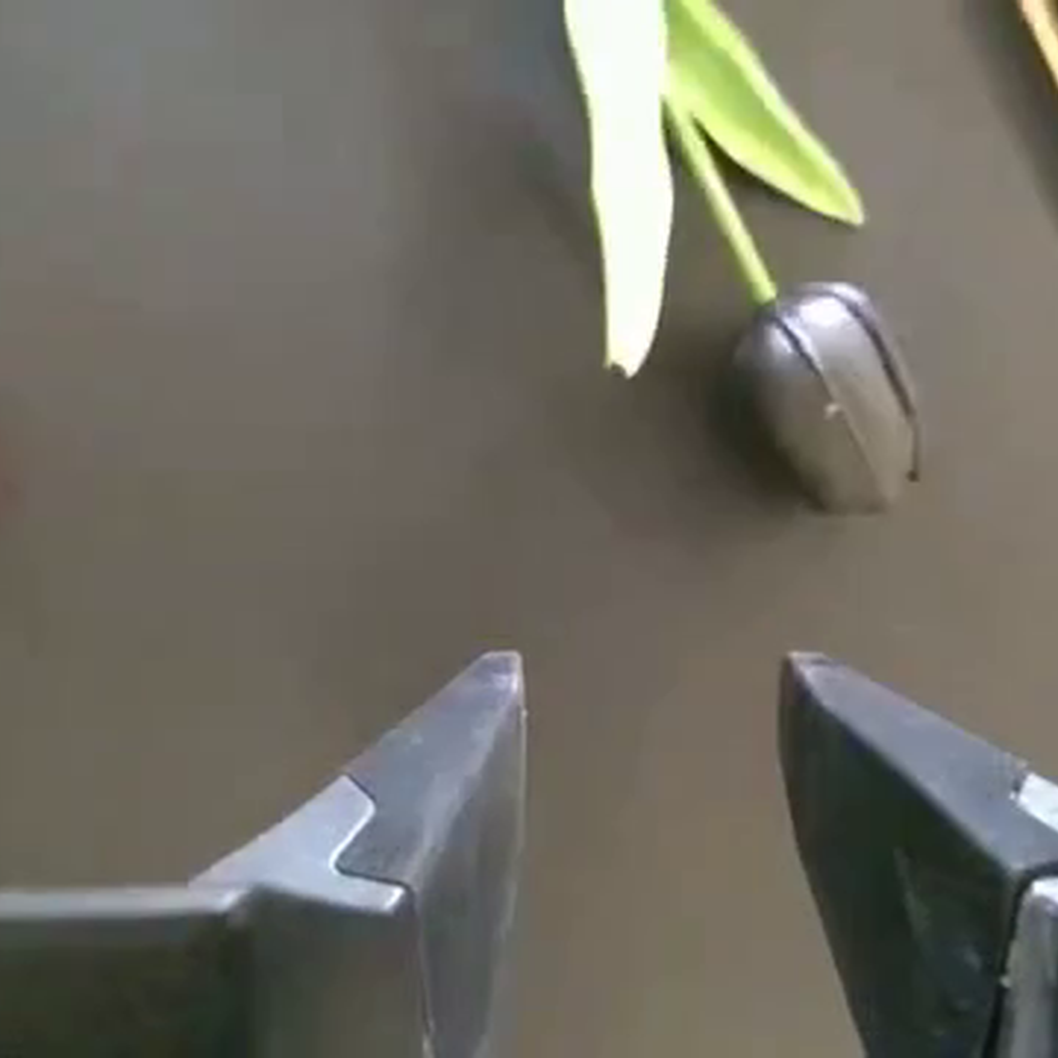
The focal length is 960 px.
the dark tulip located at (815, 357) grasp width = 3 centimeters.
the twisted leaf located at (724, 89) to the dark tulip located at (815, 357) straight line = 6 centimeters.
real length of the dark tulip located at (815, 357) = 5 centimeters.
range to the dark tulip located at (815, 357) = 18 centimeters.
